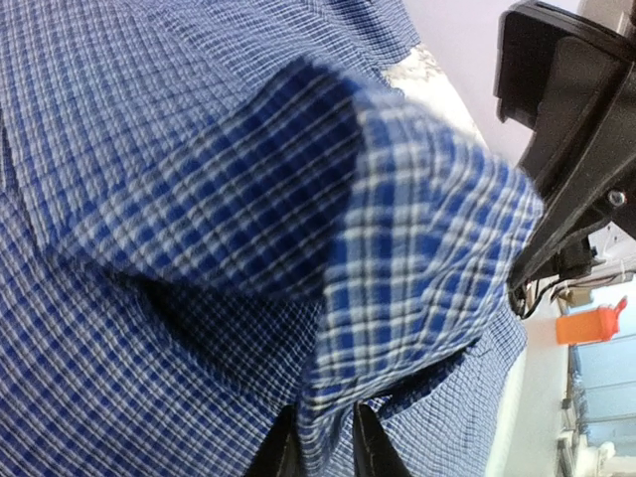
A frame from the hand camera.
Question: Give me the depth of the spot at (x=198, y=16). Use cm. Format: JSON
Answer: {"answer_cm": 18}

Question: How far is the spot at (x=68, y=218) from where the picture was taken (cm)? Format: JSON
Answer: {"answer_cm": 10}

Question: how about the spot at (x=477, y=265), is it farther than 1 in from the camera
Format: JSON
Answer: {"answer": true}

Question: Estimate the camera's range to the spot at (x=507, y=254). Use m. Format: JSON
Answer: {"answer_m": 0.07}

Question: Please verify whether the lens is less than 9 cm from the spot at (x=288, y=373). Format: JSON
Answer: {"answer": false}

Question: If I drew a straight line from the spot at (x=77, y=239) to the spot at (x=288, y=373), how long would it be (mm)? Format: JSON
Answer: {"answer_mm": 110}

